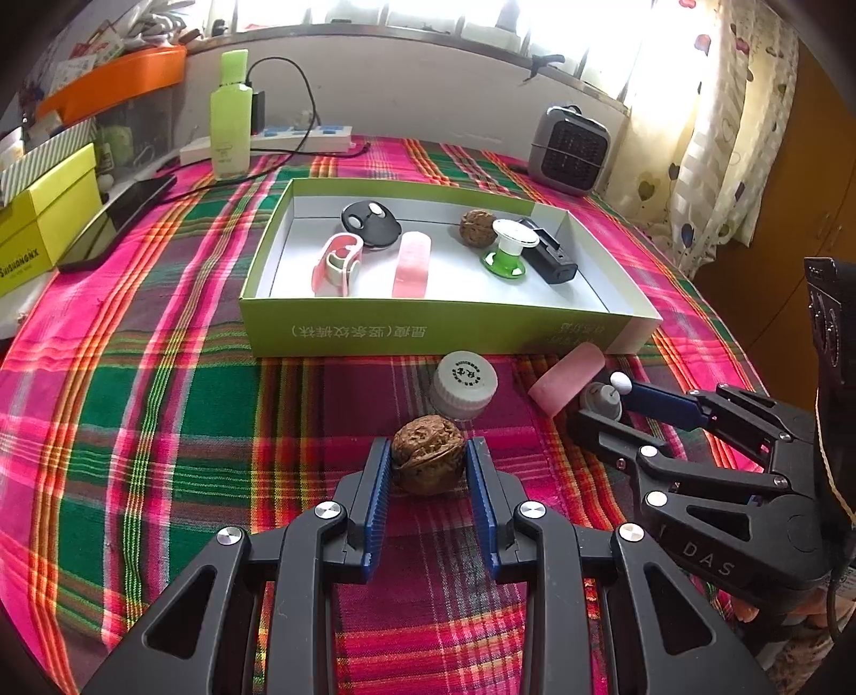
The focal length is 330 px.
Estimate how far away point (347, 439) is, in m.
0.129
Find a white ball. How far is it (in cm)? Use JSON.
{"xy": [619, 379], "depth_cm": 13.8}
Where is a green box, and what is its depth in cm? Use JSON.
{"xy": [289, 324], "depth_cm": 12.9}
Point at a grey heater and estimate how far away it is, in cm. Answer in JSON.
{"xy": [572, 146], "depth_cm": 36.9}
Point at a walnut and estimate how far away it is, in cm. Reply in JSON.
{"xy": [429, 445], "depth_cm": 10.9}
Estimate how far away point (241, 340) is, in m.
0.147
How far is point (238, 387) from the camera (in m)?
0.132
